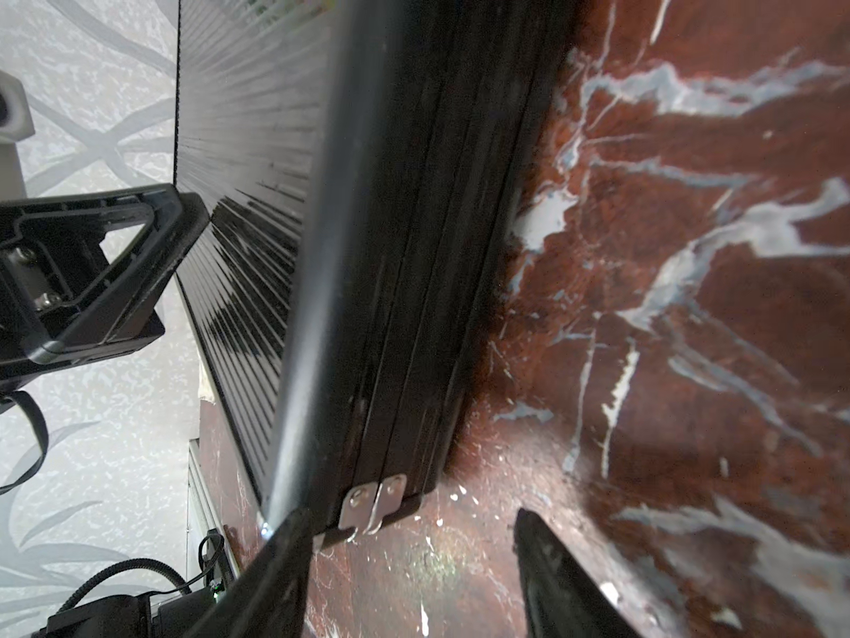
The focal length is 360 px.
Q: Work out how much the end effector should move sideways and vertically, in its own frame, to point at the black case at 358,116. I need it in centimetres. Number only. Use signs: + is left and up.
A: +1.1, +9.0
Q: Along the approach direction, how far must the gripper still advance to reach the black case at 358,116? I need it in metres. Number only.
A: 0.023
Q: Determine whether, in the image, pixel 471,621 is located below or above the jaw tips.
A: below
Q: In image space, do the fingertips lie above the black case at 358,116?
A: no
